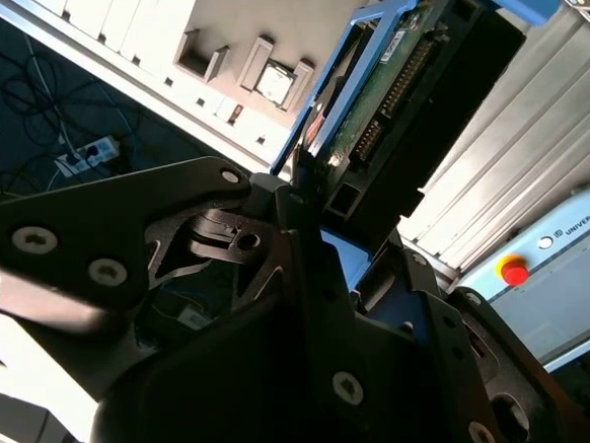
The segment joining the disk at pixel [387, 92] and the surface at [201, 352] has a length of 9.0 cm.
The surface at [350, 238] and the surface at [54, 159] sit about 150.0 cm from each other.
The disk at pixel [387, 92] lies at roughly 11.8 cm from the camera.
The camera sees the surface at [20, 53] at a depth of 120.0 cm.
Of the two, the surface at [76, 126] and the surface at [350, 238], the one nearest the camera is the surface at [350, 238].
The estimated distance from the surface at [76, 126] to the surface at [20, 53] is 24.4 cm.
